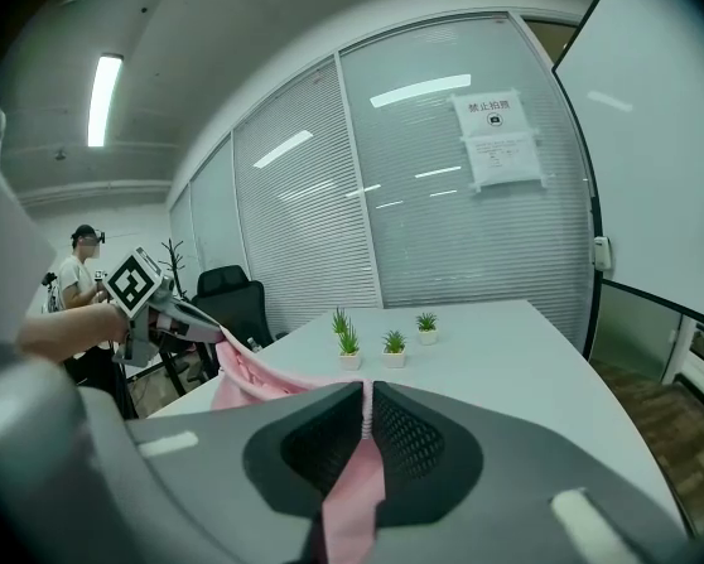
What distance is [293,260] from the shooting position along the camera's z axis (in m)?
1.250

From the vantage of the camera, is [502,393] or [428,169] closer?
[502,393]

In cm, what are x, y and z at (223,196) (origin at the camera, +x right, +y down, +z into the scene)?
(-118.9, -79.4, 154.2)

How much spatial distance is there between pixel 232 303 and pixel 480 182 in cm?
159.5

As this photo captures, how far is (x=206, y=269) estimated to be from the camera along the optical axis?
1979mm

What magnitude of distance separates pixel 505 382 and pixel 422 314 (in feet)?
1.568

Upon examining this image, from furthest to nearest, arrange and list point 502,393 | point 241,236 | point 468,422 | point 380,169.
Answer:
point 241,236 → point 380,169 → point 502,393 → point 468,422

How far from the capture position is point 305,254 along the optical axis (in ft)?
3.893

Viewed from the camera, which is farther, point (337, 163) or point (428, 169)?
point (337, 163)

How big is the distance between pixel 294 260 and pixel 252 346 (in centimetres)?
67.0

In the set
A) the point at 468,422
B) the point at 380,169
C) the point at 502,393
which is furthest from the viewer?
the point at 380,169

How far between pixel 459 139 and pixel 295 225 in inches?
39.87

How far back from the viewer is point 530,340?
36.3 centimetres

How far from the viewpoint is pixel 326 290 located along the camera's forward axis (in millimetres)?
1169

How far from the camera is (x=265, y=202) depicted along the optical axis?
1277mm

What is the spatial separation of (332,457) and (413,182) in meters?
0.972

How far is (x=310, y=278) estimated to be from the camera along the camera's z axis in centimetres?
120.8

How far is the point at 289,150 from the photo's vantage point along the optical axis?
3.596 feet

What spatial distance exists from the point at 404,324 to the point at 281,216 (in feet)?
3.426

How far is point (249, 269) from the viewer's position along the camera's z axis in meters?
1.508

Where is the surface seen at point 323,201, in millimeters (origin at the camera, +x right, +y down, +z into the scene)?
(-166, -460, 1052)

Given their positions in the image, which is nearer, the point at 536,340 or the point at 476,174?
the point at 536,340

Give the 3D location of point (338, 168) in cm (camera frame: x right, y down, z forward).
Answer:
(-8.0, -61.9, 96.7)
